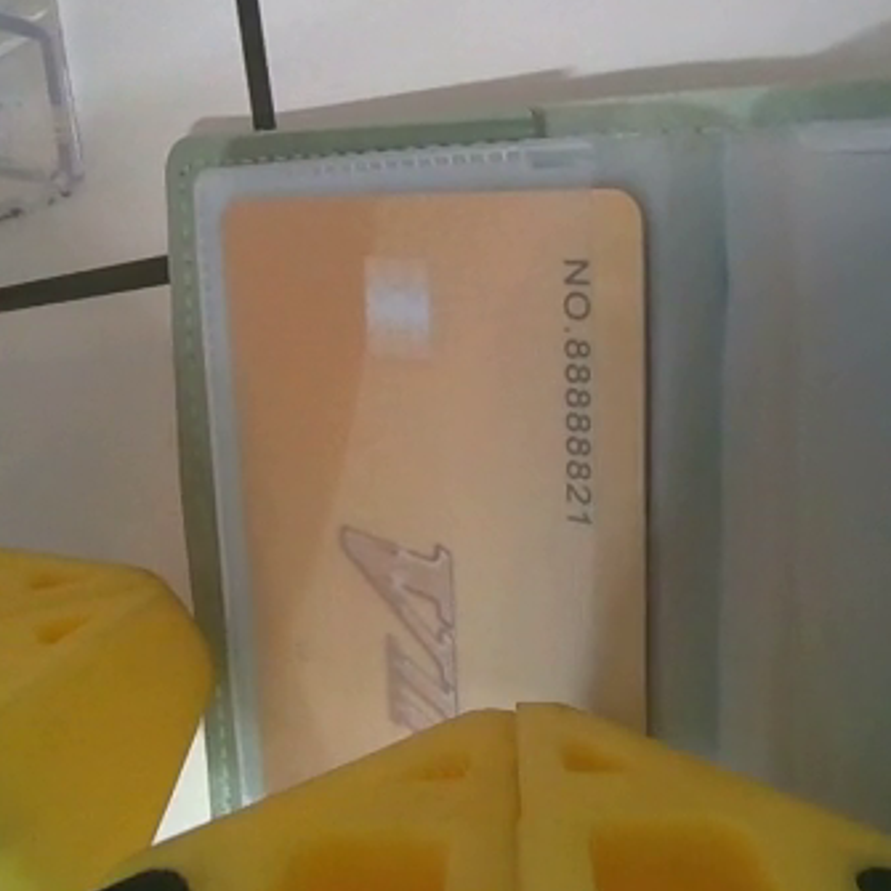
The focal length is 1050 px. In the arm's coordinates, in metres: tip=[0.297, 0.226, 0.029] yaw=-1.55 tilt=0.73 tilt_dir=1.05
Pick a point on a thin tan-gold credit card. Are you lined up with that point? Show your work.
Thin tan-gold credit card: at (440, 347)
Spot straight below the gripper: (589, 720)
Offset right in the image ≈ -0.016 m
Offset up in the image ≈ 0.036 m
Image right, in the arm's axes = (cos(yaw), sin(yaw)) = (cos(-1.55), sin(-1.55)) = (0.021, -1.000)
Image up, in the arm's axes = (-sin(yaw), cos(yaw)) = (1.000, 0.021)
Move = offset right × image right + offset up × image up = -0.016 × (0.021, -1.000) + 0.036 × (1.000, 0.021) = (0.036, 0.017) m
Target = tip + move = (0.297, 0.226) + (0.036, 0.017) = (0.333, 0.243) m
Distance to move = √(0.036² + 0.017²) = 0.040 m
Lined up (within 0.02 m)? 0.040 ≥ 0.02, so no
